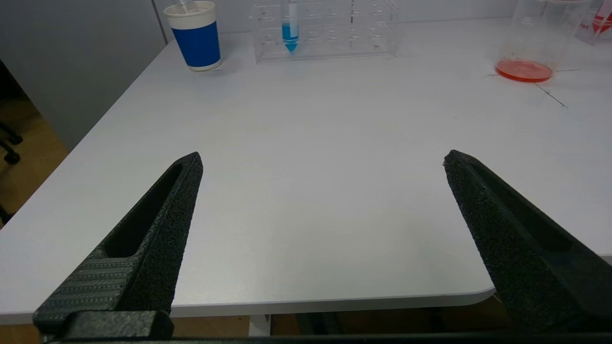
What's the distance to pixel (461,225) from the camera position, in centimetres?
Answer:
25.3 centimetres.
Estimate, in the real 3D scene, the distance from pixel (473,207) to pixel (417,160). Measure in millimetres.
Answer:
225 millimetres.
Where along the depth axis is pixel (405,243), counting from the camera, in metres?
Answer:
0.245 metres.
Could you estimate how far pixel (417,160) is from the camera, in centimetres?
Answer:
31.7 centimetres.
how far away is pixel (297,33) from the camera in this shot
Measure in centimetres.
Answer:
52.0 centimetres.
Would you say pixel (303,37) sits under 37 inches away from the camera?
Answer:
Yes.
